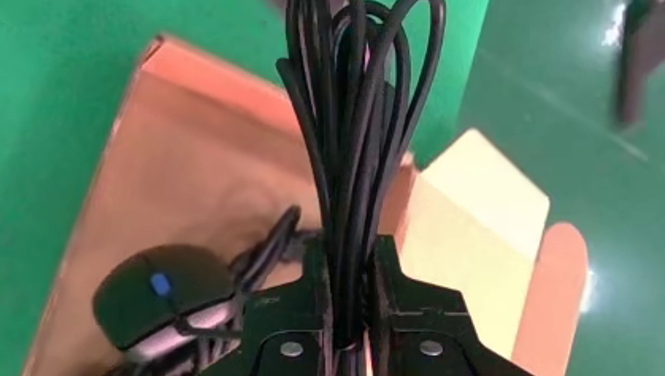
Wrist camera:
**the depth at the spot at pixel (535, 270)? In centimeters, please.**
roughly 55.3 cm

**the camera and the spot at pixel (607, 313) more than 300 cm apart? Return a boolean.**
false

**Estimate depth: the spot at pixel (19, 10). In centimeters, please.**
roughly 38.5 cm

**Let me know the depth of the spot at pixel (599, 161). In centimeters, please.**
roughly 151.6 cm

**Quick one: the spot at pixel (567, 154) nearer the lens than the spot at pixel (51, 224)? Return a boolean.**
false

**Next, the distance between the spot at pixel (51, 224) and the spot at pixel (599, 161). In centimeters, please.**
roughly 135.1 cm

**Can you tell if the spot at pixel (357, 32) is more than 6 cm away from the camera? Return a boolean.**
true

